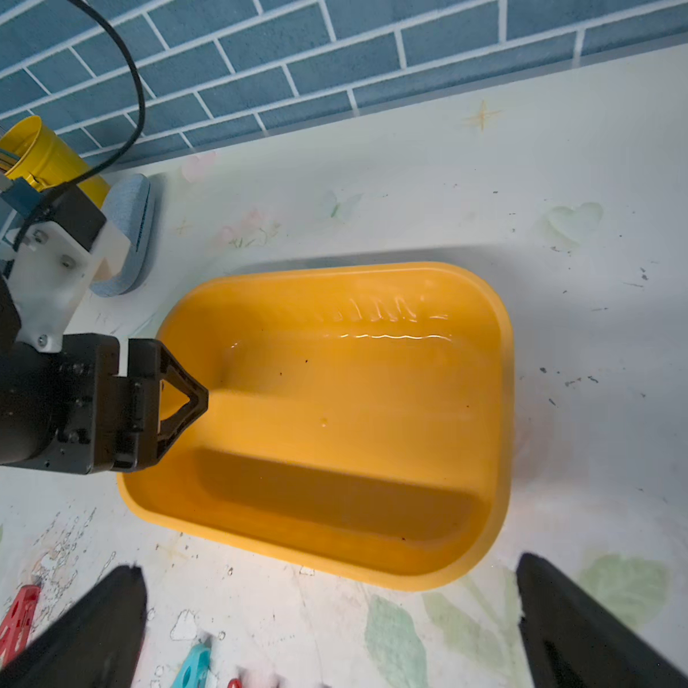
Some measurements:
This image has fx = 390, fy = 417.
is the red clothespin seen at (x=10, y=641) left of the jaws
(Y/N) Y
wrist cam says up or down from the gripper axis for the red clothespin seen at (x=10, y=641)? Shift down, then it points at the red clothespin seen at (x=10, y=641).
Given the gripper's current pointing direction, how far ahead of the fingertips is the red clothespin seen at (x=10, y=641)? 119 millimetres more.
